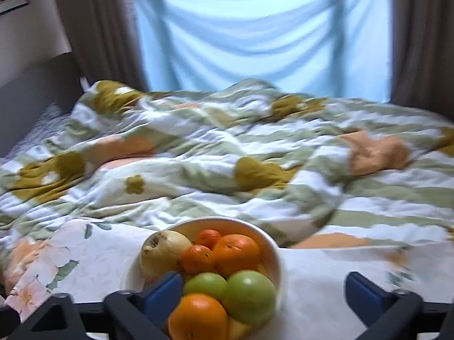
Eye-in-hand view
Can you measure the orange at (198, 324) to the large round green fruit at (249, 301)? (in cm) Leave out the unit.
5.2

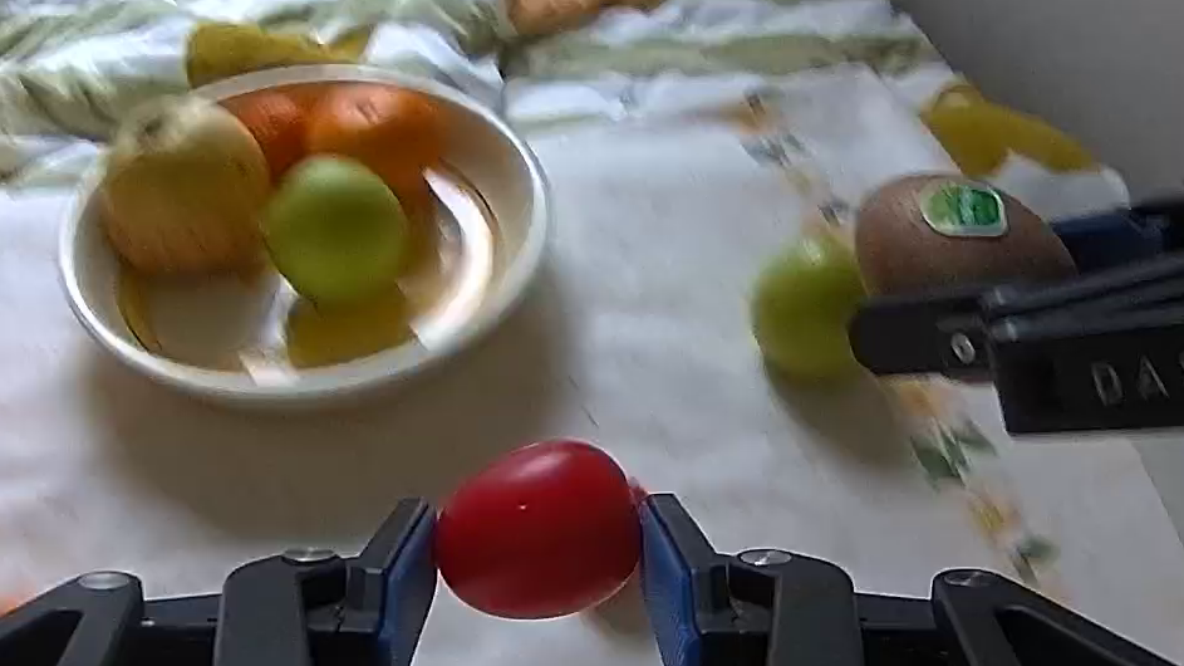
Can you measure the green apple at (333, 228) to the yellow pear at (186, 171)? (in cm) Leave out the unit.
6.3

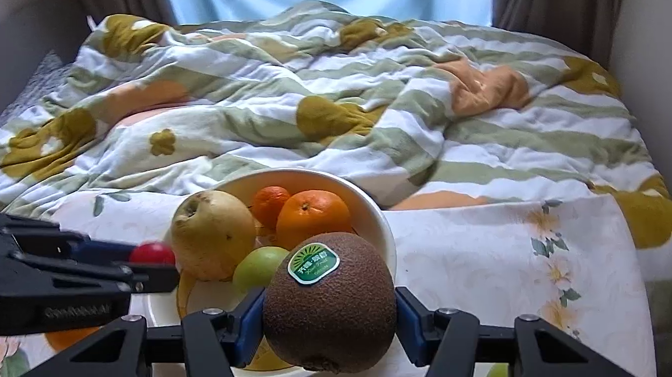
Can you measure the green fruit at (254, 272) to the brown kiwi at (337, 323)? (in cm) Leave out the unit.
14.2

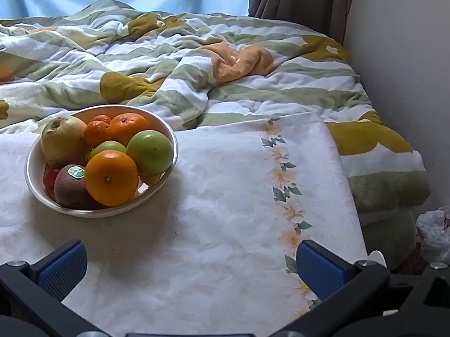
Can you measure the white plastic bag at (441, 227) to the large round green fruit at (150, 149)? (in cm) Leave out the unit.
74.5

